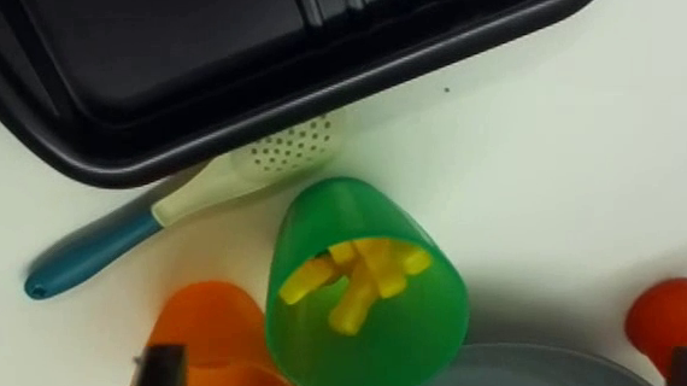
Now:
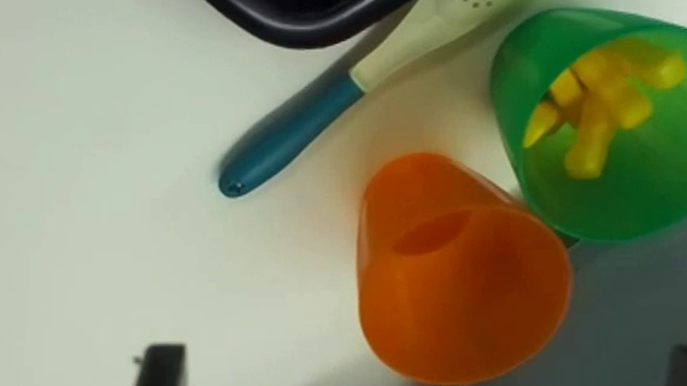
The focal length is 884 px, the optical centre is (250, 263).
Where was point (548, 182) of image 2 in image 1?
[308, 336]
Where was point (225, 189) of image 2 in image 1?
[30, 291]
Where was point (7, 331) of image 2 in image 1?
out of view
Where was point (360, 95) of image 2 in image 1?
[159, 229]
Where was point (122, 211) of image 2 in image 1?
out of view
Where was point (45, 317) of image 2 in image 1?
out of view
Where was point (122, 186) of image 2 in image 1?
out of view
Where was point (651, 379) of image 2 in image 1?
out of view
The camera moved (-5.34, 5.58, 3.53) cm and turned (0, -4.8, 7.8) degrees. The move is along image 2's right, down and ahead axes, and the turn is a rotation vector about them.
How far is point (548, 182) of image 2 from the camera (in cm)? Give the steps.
Match in image 1: (308, 336)
Lens distortion: small
Without the rotation = (308, 336) rotated by (0, 4.8, -7.8) degrees = (392, 323)
Disparity in x = 392 - 548 = -156 px
Pixels from centre = 392 - 250 = 142 px
Depth = (focal length * move right - pixels from centre * move ahead) / disparity = (884 * (-5.34) - 142 * 3.53) / (-156) = (-4720.56 - 501.26) / (-156) = -5221.82 / (-156) = 33.5 cm
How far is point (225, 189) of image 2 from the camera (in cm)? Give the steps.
Match in image 1: (30, 291)
Lens distortion: small
Without the rotation = (30, 291) rotated by (0, 4.8, -7.8) degrees = (113, 315)
Disparity in y = 315 - 189 = 126 px
Pixels from centre = 315 - 263 = 52 px
Depth = (focal length * move down - pixels from centre * move ahead) / disparity = (884 * 5.58 - 52 * 3.53) / 126 = (4932.72 - 183.56) / 126 = 4749.16 / 126 = 37.7 cm
